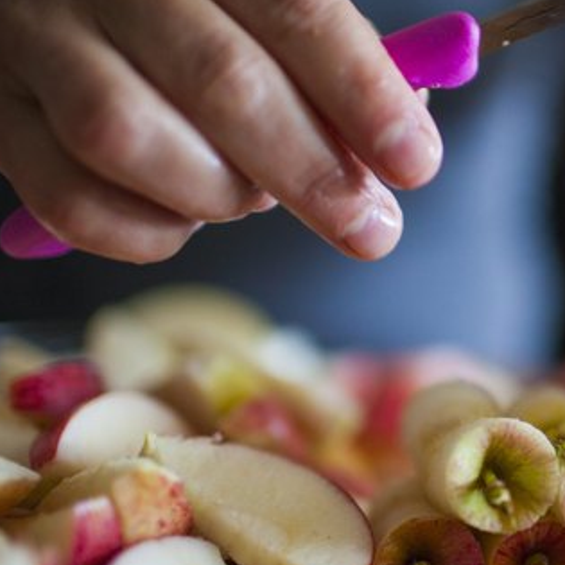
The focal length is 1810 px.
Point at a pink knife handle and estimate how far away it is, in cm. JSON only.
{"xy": [411, 56], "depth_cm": 37.2}
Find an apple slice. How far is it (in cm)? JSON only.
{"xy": [275, 519], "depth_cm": 37.7}
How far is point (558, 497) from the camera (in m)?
0.38
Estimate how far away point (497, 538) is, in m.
0.38
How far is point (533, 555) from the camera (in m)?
0.38
